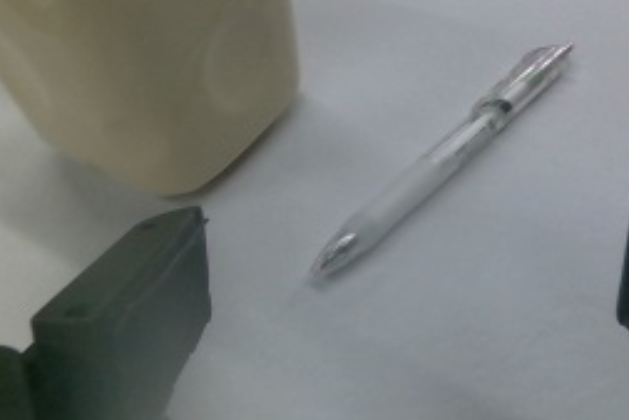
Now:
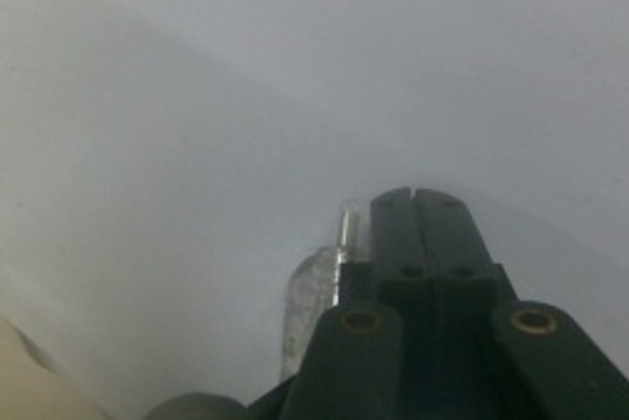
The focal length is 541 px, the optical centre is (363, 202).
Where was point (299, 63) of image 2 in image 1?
out of view
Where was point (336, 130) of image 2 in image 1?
[370, 0]
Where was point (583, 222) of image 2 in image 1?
[487, 19]
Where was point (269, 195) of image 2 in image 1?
[342, 20]
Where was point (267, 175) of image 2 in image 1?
[340, 15]
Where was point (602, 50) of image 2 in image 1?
out of view
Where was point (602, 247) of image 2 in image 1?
[496, 26]
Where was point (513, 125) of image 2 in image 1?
out of view
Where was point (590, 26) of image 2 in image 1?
out of view
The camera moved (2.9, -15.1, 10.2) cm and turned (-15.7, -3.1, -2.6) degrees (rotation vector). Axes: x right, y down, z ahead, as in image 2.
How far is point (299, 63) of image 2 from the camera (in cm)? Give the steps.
Same point in image 1: out of view, so can't triangulate
Depth: about 13.5 cm
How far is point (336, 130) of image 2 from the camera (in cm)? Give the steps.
Same point in image 1: (370, 0)
Lens distortion: small
With the camera's turn undone = (370, 0) rotated by (15.7, 3.1, 2.6) degrees = (417, -193)
Shift in y = -193 - 130 = -323 px
Pixels from centre = -193 - 202 = -395 px
Depth = (focal length * move down - pixels from centre * move ahead) / shift = (541 * (-15.1) - (-395) * 10.2) / (-323) = (-8169.1 - (-4029)) / (-323) = -4140.1 / (-323) = 12.8 cm
